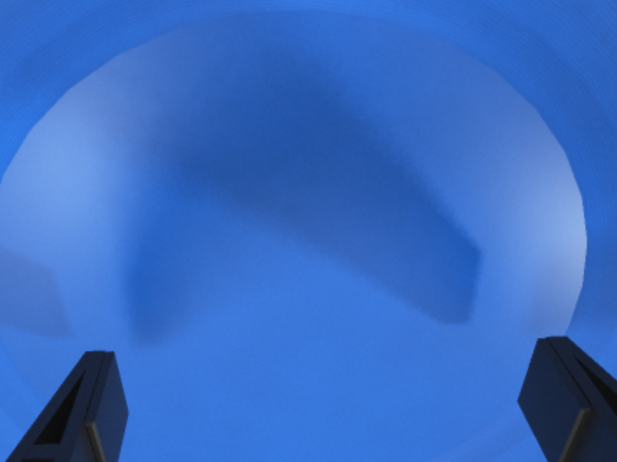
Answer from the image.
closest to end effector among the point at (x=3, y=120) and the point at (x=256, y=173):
the point at (x=256, y=173)
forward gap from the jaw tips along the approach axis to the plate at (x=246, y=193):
1.5 cm
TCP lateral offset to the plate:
left 1.5 cm
